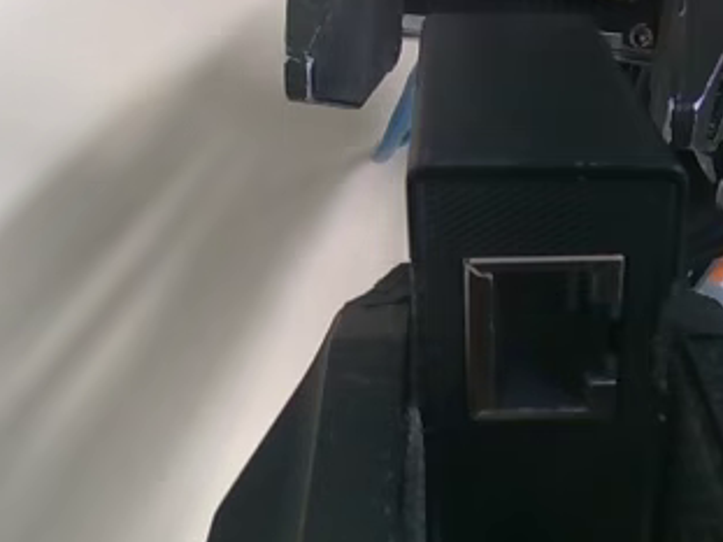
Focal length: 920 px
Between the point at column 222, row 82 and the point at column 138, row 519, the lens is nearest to the point at column 138, row 519.
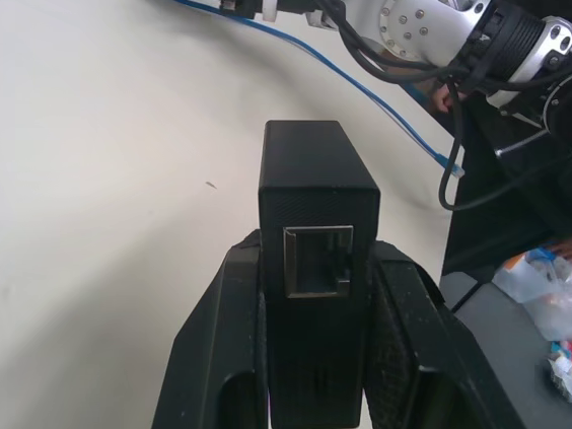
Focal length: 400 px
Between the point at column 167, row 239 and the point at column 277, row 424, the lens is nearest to the point at column 277, row 424.
